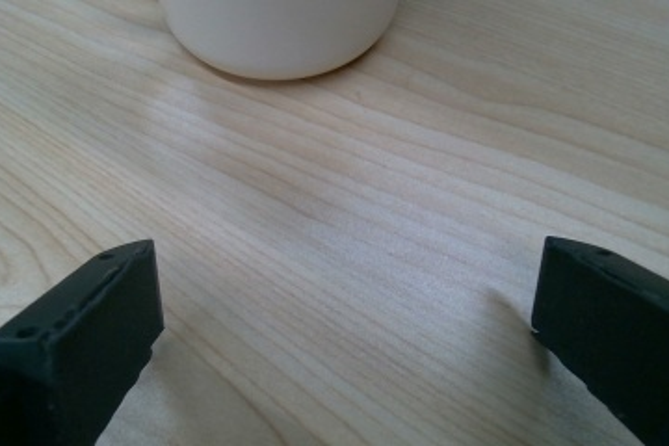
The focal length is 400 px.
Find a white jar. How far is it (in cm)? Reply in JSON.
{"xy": [266, 39], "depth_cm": 11.9}
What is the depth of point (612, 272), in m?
0.067
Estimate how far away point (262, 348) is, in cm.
9.7
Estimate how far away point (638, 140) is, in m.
0.124
